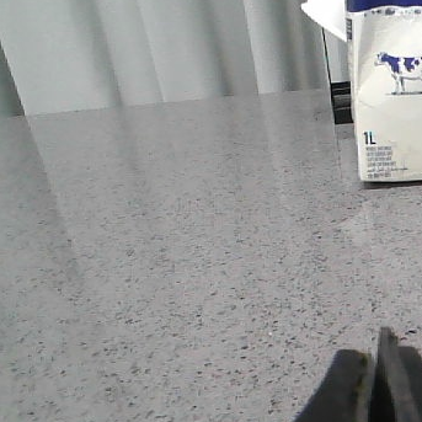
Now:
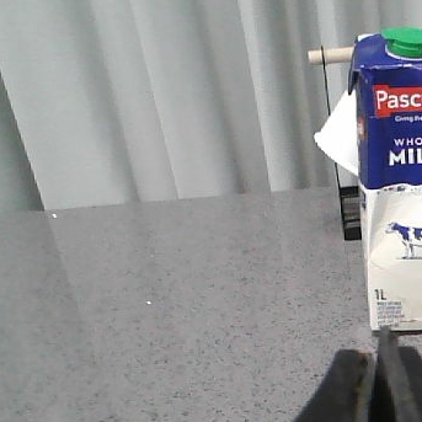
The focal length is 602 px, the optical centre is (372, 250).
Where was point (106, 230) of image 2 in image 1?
[87, 128]
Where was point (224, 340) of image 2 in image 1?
[205, 198]
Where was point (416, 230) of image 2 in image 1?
[407, 60]
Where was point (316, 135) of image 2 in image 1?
[304, 10]
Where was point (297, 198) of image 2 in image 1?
[287, 98]
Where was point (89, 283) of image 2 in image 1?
[67, 164]
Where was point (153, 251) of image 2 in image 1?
[135, 140]
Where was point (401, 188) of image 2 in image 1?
[390, 11]
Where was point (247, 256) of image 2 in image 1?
[233, 139]
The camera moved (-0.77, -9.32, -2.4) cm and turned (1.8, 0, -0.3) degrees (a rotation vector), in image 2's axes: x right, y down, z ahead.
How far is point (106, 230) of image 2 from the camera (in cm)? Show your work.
Match in image 1: (87, 128)
Lens distortion: small
Corrected for the turn = (87, 128) rotated by (-1.8, 0, 0.3) degrees = (89, 146)
Parallax in y = 146 - 230 = -84 px
Pixels from centre = 146 - 250 = -104 px
Depth = (focal length × move down - pixels from centre × move ahead) / parallax = (602 × (-9.32) - (-104) × (-2.4)) / (-84) = (-5610.64 - 249.6) / (-84) = -5860.24 / (-84) = 69.8 cm
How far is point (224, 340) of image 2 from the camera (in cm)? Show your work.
Match in image 1: (205, 198)
Lens distortion: small
Corrected for the turn = (205, 198) rotated by (-1.8, 0, 0.3) degrees = (206, 216)
Parallax in y = 216 - 340 = -124 px
Pixels from centre = 216 - 250 = -34 px
Depth = (focal length × move down - pixels from centre × move ahead) / parallax = (602 × (-9.32) - (-34) × (-2.4)) / (-124) = (-5610.64 - 81.6) / (-124) = -5692.24 / (-124) = 45.9 cm
